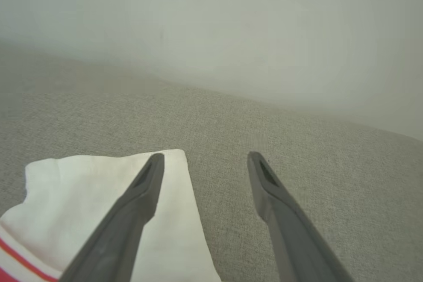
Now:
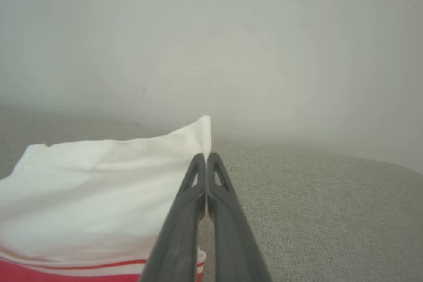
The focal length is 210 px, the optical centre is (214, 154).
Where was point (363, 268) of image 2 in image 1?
[377, 232]
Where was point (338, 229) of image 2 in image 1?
[356, 193]
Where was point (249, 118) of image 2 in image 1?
[270, 79]
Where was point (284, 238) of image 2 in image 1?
[302, 196]
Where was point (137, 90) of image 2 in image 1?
[153, 37]
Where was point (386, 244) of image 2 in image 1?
[402, 213]
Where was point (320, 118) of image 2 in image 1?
[346, 84]
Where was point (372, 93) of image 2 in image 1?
[408, 61]
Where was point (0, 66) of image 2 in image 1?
[9, 1]
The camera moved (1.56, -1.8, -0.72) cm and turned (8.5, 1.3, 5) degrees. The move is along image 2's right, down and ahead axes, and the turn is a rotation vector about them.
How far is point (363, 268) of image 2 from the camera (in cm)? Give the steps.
Same point in image 1: (377, 232)
Lens distortion: too large to triangulate
Estimated depth ~ 17.8 cm
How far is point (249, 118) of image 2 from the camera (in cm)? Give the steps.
Same point in image 1: (270, 79)
Lens distortion: small
Without the rotation = (270, 79) rotated by (-8.5, -1.3, -5) degrees = (258, 109)
Disparity in x = 258 - 249 = 9 px, too small to triangulate
Estimated depth ~ 40.1 cm
